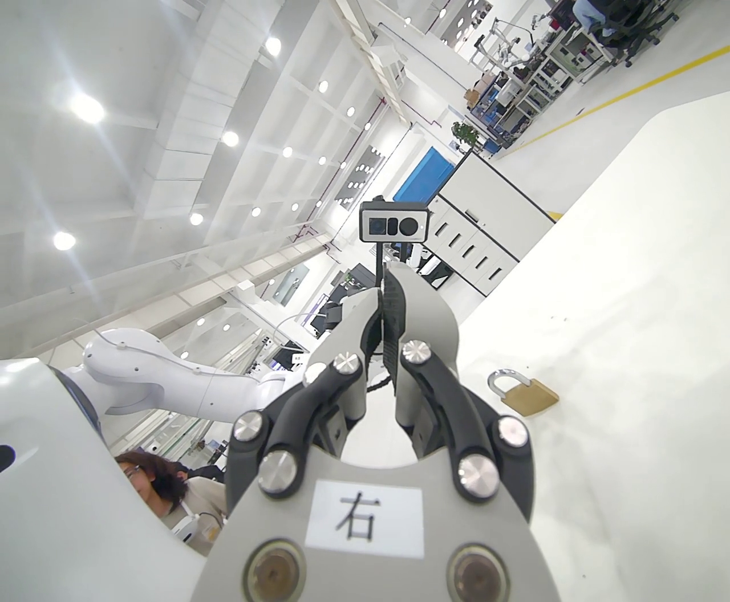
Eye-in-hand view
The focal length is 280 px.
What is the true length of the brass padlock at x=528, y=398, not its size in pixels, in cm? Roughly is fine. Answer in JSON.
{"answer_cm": 6}
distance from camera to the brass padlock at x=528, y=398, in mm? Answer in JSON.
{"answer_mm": 265}
